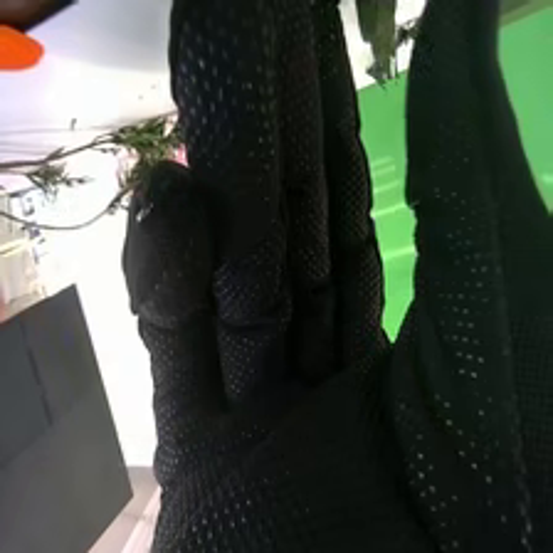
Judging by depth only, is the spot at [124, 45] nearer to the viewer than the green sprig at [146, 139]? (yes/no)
Yes.
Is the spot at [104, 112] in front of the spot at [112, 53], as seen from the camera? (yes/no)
No.
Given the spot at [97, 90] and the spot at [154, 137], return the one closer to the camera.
The spot at [97, 90].
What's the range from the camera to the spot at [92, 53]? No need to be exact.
~3 inches.
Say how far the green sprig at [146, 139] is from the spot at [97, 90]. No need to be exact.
~2 inches.
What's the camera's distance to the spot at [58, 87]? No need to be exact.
~4 inches.
